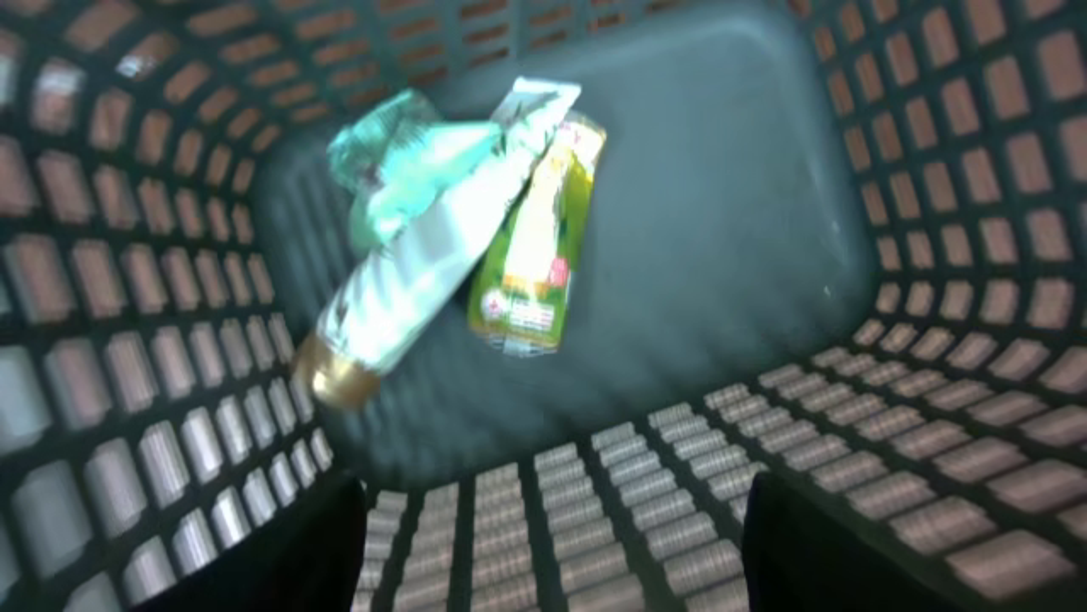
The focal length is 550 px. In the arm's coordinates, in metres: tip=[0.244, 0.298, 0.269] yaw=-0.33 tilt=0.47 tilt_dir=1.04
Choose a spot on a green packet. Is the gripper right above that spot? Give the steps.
Green packet: pixel (518, 303)
Going straight down, the gripper lands at: (503, 363)
Error right in the image ≈ 0.007 m
Error up in the image ≈ 0.036 m
Image right, in the arm's axes = (cos(yaw), sin(yaw)) = (cos(-0.33), sin(-0.33)) = (0.946, -0.324)
Image up, in the arm's axes = (-sin(yaw), cos(yaw)) = (0.324, 0.946)
Move = error right × image right + error up × image up = 0.007 × (0.946, -0.324) + 0.036 × (0.324, 0.946) = (0.018, 0.032) m
New position = tip + move = (0.244, 0.298) + (0.018, 0.032) = (0.262, 0.330) m
Distance to move = √(0.018² + 0.032²) = 0.037 m
Lined up (within 0.02 m)? 0.037 ≥ 0.02, so no
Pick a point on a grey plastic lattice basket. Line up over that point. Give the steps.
Grey plastic lattice basket: pixel (836, 238)
Going straight down, the gripper lands at: (503, 363)
Error right in the image ≈ 0.215 m
Error up in the image ≈ 0.081 m
Image right, in the arm's axes = (cos(yaw), sin(yaw)) = (cos(-0.33), sin(-0.33)) = (0.946, -0.324)
Image up, in the arm's axes = (-sin(yaw), cos(yaw)) = (0.324, 0.946)
Move = error right × image right + error up × image up = 0.215 × (0.946, -0.324) + 0.081 × (0.324, 0.946) = (0.230, 0.007) m
New position = tip + move = (0.244, 0.298) + (0.230, 0.007) = (0.474, 0.305) m
Distance to move = √(0.230² + 0.007²) = 0.230 m
Already lined up (within 0.02 m)? 0.230 ≥ 0.02, so no
